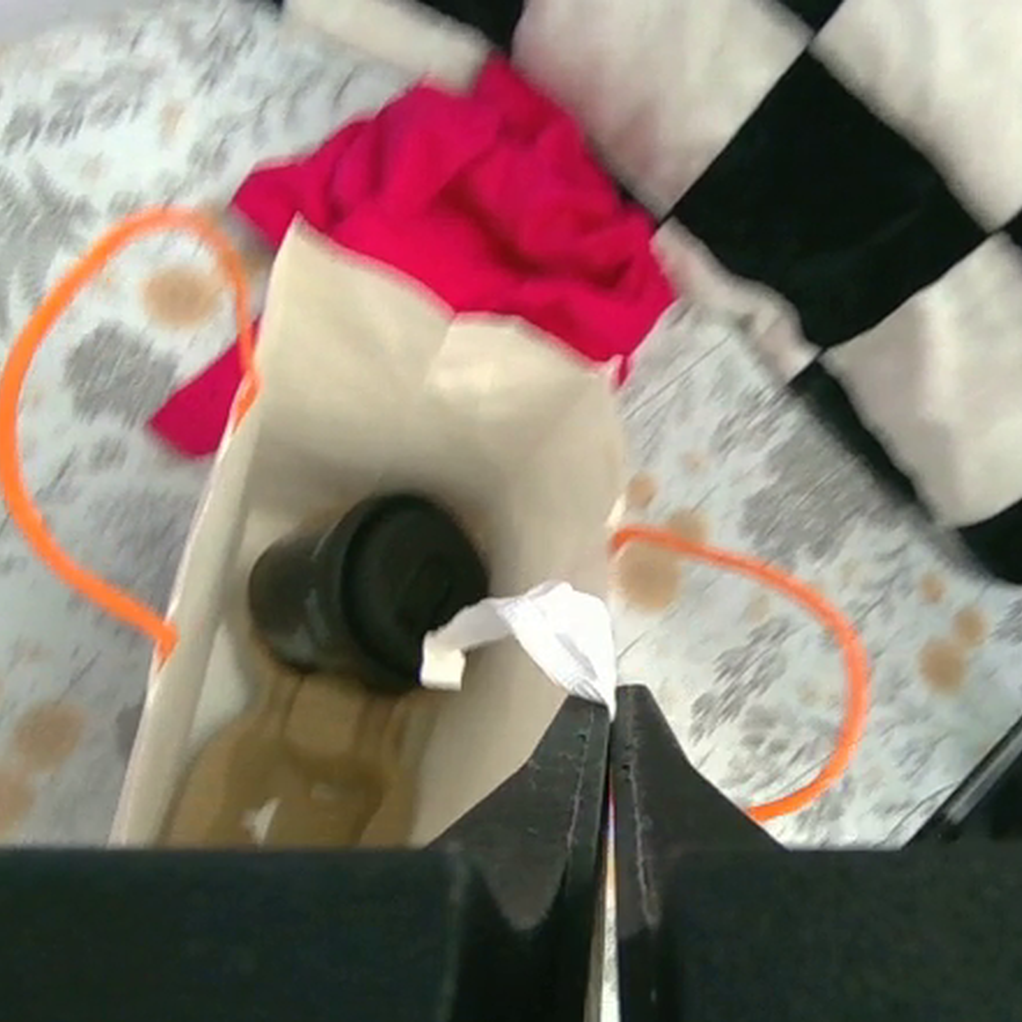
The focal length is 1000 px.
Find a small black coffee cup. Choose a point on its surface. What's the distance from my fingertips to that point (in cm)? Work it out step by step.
Where the fingertips would meet: pixel (616, 692), depth ≈ 14.9 cm
Small black coffee cup: pixel (365, 582), depth ≈ 42.5 cm
Forward = object depth - fingertip depth = 42.5 - 14.9 = 27.6 cm
Right of the fingertips ≈ -11.1 cm
Down from the fingertips ≈ -1.2 cm
Total distance = √(forward² + right² + down²) = √(27.6² + (-11.1)² + (-1.2)²) = 29.8 cm
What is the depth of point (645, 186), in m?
0.646
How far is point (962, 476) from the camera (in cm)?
63.2
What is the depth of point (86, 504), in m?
0.516
